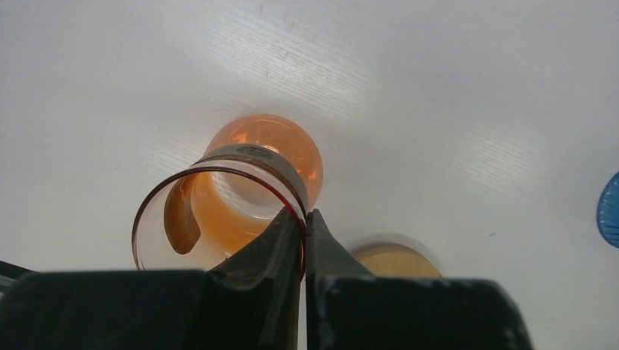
- Could you estimate how far the surface at (49, 8) is from the camera in cm? A rough figure will do.
- Around 25cm.
- When you look at this photo, can you tell me which of the two, the surface at (467, 262) or the surface at (260, 178), is positioned farther away from the camera that took it?
- The surface at (467, 262).
- Please tell me the depth of the surface at (448, 142) as seen from the camera. Give it in cm. A rough figure will do.
- Around 29cm.
- The surface at (74, 8): more than 34cm from the lens or not? Return a boolean.
- False
- Depth estimate for the surface at (173, 15), please. Give it in cm. A rough figure will do.
- Around 25cm.
- I need the actual distance from the surface at (467, 262) to the surface at (260, 178), not the on-screen one. Give it in cm. A rough figure will do.
- Around 27cm.
- i need the depth for the surface at (466, 25)
Give it in cm. A rough figure will do.
- Around 27cm.
- how far is it the surface at (466, 25) to the surface at (49, 8)
Give it in cm. A rough figure will do.
- Around 33cm.
